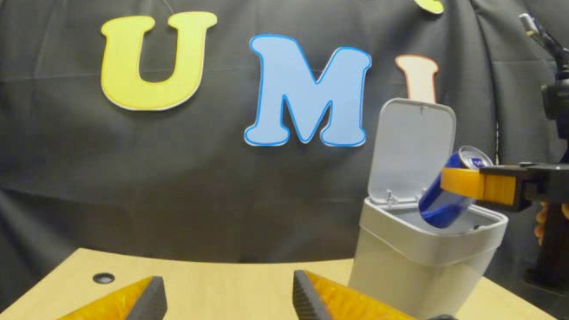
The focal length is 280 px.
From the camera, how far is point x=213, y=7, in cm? 55.8 cm.
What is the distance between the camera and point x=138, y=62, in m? 0.533 m.
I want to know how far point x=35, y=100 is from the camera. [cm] 47.1 cm.
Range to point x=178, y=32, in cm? 54.7 cm.
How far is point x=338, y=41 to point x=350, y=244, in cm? 59.1 cm.
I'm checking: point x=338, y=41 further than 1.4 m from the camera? No.
